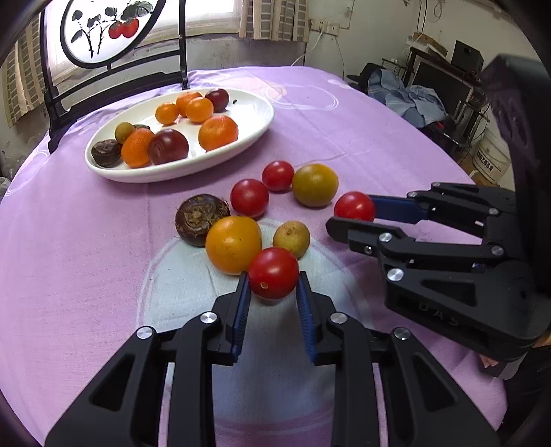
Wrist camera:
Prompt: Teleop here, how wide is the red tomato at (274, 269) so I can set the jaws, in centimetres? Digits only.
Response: 3

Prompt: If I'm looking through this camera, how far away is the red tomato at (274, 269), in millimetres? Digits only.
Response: 107

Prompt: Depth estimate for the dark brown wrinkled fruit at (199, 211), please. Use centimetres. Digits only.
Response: 15

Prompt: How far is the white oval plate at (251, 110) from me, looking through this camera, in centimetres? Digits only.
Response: 28

